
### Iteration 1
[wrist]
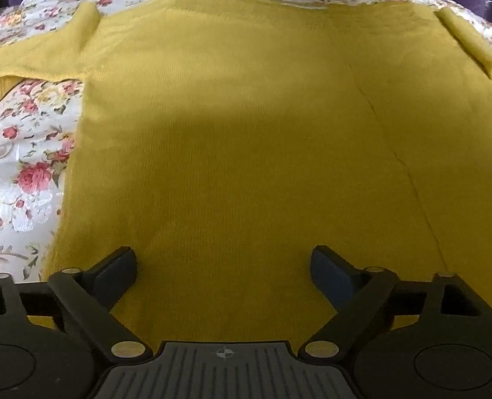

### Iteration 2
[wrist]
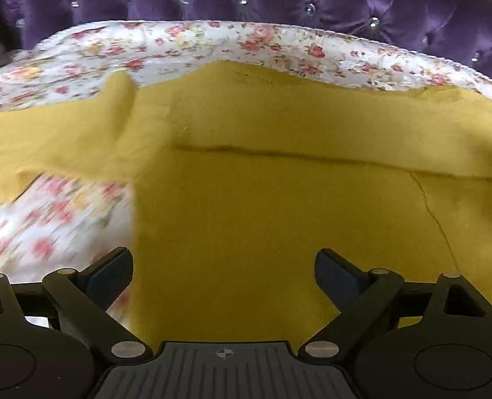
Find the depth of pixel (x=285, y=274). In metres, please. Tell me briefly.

Somewhere near 0.181 meters.

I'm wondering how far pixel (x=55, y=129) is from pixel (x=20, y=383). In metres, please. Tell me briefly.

0.255 meters or so.

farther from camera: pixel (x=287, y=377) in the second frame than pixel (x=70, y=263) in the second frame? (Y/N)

N

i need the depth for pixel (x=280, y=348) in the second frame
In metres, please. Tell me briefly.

Looks like 0.065 meters.

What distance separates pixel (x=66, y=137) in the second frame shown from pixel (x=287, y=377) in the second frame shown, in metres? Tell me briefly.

Close to 0.245 meters.

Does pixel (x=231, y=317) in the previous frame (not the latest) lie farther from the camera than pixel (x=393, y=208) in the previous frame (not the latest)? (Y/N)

N

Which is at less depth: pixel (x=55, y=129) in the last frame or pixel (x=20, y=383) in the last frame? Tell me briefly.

Pixel (x=20, y=383) in the last frame.

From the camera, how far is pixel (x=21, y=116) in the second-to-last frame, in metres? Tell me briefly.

Depth: 0.207 meters.

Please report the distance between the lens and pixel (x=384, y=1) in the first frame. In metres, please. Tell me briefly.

Pixel (x=384, y=1) in the first frame sits about 0.373 meters away.

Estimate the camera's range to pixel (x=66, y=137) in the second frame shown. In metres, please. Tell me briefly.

Estimated at 0.231 meters.

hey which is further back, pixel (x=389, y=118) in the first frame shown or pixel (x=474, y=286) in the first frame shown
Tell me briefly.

Probably pixel (x=389, y=118) in the first frame shown.

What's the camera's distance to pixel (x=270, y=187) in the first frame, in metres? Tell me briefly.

It's about 0.175 meters away.

